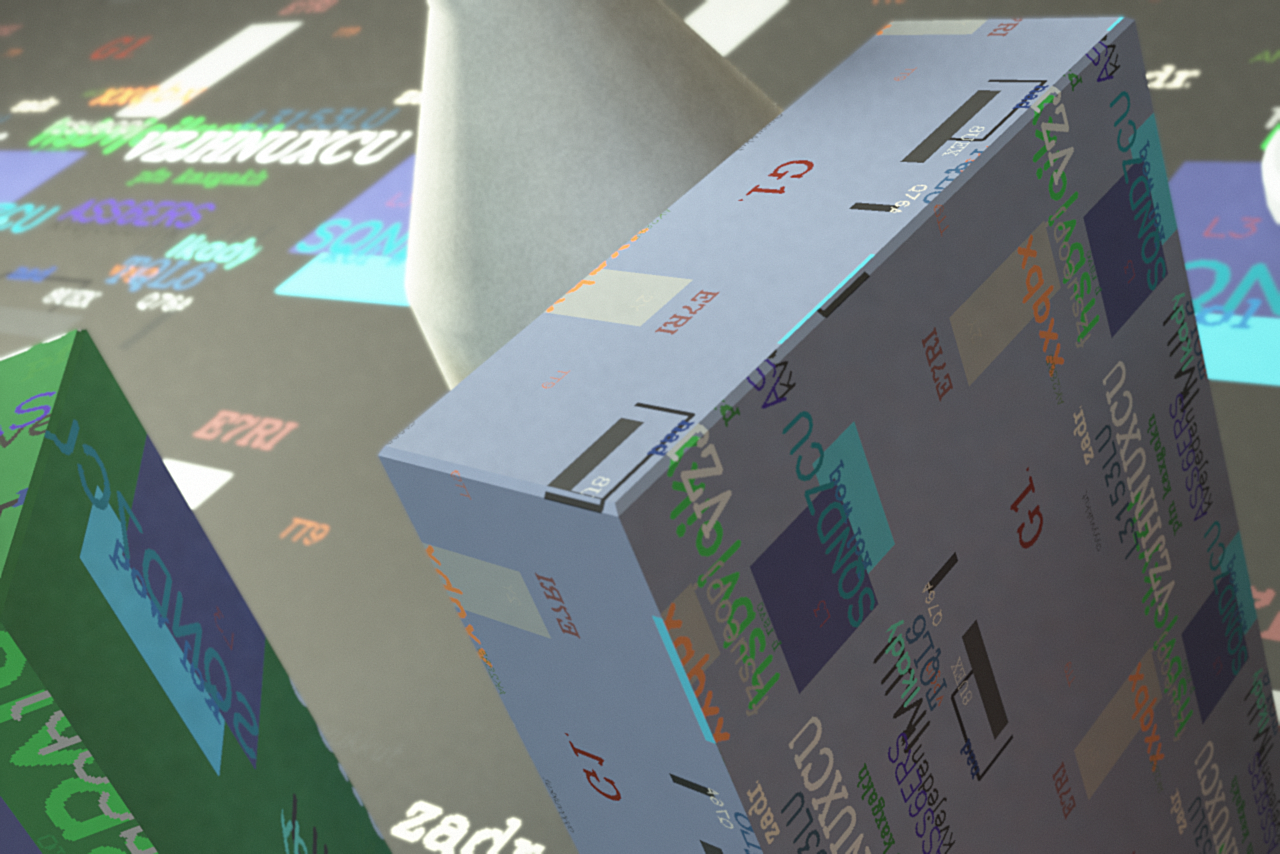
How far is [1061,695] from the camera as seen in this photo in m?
0.219

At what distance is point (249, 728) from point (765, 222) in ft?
0.333

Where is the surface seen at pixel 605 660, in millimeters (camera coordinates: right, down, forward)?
(-3, 23, 178)

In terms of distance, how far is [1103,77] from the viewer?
206mm

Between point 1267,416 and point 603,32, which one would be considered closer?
point 603,32

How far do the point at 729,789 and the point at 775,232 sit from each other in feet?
0.196

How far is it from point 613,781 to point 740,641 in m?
0.030

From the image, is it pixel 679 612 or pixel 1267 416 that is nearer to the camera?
pixel 679 612

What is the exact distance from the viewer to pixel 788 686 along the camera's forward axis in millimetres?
180

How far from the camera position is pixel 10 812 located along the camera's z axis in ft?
0.619

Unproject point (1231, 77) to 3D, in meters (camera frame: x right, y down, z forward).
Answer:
(0.184, -0.109, 0.553)

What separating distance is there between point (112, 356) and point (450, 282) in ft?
1.465

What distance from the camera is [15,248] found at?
819mm

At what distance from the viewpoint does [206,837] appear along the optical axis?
21.0cm

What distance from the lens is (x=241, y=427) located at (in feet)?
1.918

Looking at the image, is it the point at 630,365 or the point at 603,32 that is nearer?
the point at 630,365

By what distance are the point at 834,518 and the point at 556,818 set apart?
213 mm

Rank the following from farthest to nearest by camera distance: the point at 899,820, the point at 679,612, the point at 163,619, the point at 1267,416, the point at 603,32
the point at 1267,416, the point at 603,32, the point at 163,619, the point at 899,820, the point at 679,612

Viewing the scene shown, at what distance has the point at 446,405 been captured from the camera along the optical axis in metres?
0.186

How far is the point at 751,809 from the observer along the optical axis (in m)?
0.179

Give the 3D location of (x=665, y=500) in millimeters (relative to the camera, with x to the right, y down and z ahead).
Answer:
(2, 7, 163)

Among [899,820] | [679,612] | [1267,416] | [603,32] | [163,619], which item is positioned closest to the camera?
[679,612]
